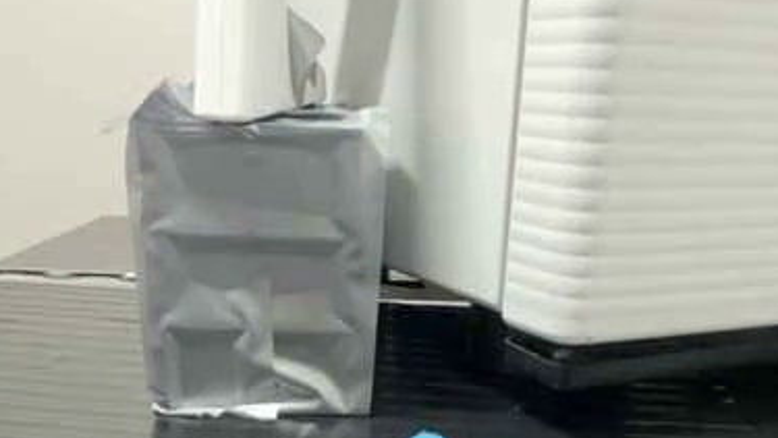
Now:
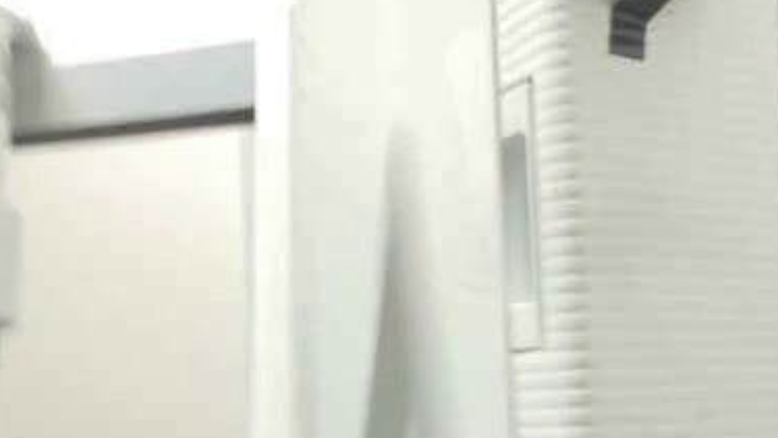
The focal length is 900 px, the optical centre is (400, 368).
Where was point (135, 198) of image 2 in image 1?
out of view
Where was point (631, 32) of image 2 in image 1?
out of view
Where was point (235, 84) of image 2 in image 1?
out of view
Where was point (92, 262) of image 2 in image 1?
out of view
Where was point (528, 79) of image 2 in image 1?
out of view
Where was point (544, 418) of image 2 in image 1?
out of view
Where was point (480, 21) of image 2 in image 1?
out of view
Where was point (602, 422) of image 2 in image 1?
out of view
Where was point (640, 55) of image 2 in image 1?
out of view
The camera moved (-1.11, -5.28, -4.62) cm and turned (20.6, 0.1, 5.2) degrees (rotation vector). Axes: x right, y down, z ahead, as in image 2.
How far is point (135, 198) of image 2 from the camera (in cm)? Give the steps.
In image 1: out of view, so can't triangulate
Depth by eye ≈ 113.2 cm
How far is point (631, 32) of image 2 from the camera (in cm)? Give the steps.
In image 1: out of view, so can't triangulate
Depth by eye ≈ 36.8 cm
